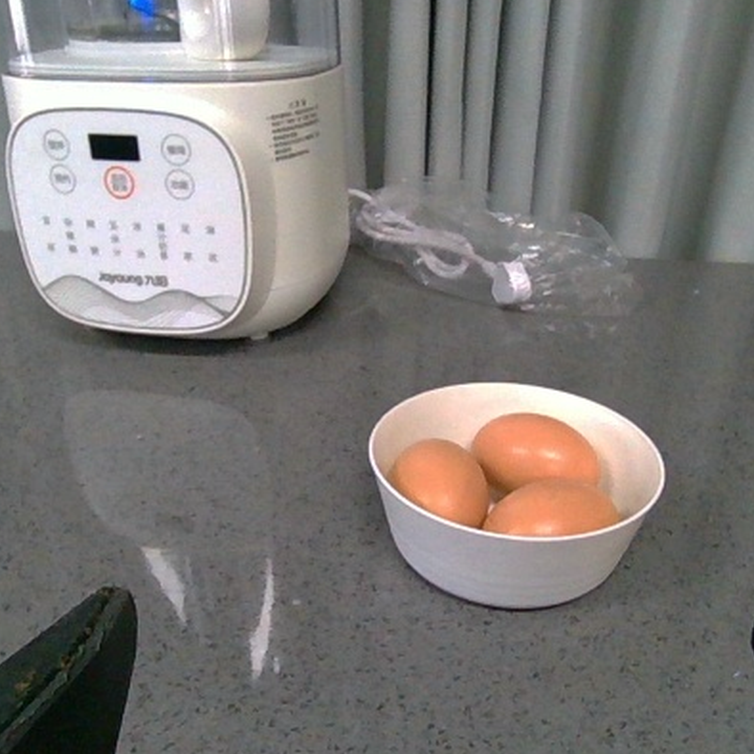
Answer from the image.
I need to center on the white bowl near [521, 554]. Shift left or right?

right

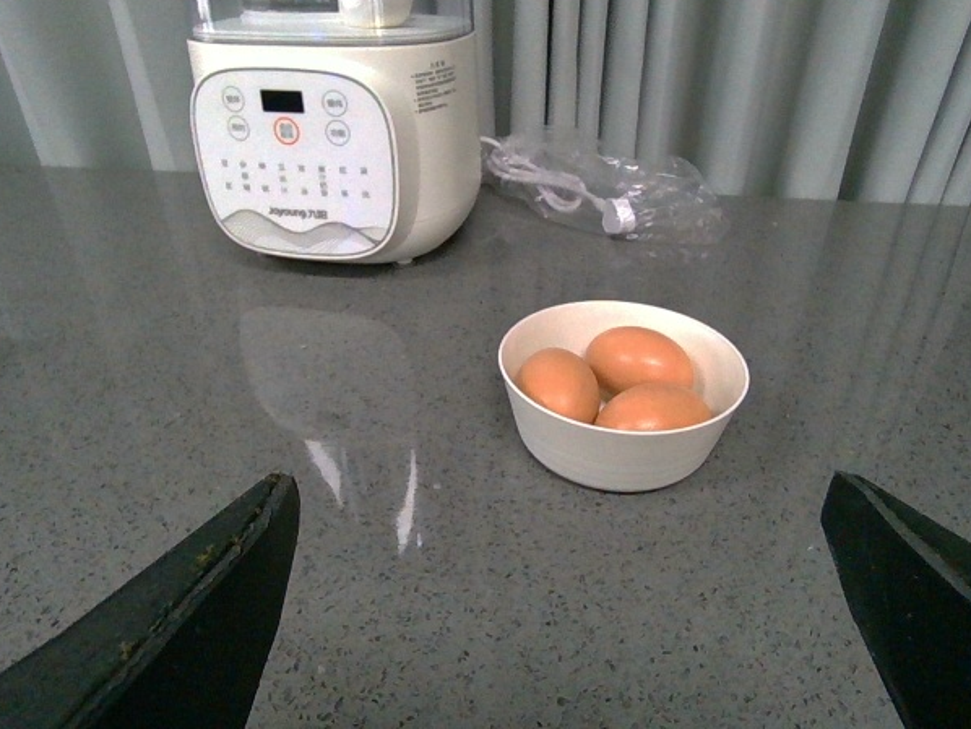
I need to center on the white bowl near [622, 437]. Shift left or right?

right

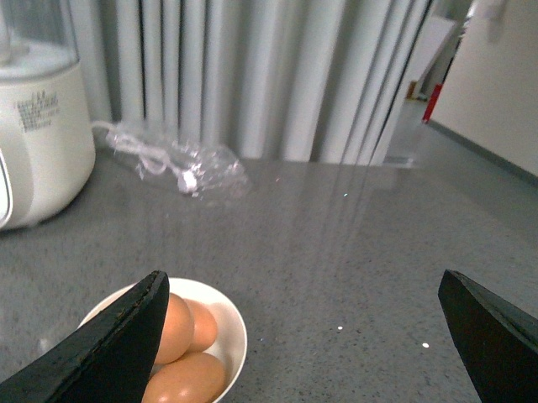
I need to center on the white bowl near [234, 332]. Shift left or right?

left

